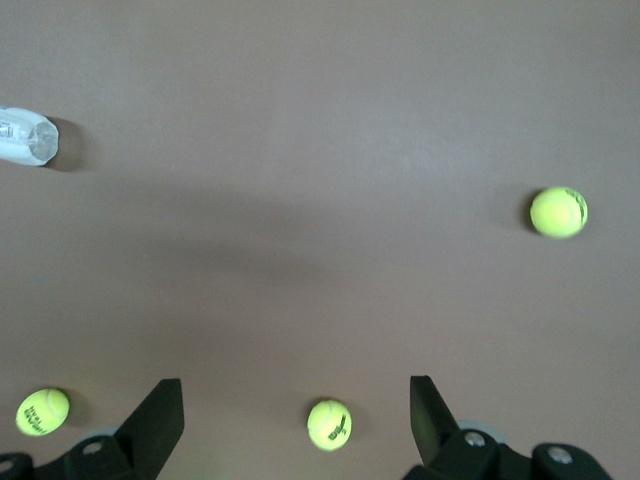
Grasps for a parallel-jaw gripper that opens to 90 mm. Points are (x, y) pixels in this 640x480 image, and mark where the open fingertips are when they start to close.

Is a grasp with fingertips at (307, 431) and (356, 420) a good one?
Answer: Yes

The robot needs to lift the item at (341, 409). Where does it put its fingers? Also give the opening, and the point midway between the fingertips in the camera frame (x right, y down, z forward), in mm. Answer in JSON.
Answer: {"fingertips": [[302, 420], [356, 424]], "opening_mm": 84, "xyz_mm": [11, 280, 595]}

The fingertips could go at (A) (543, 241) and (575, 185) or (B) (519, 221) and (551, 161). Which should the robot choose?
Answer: A

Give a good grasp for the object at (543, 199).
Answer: [[545, 242], [564, 181]]

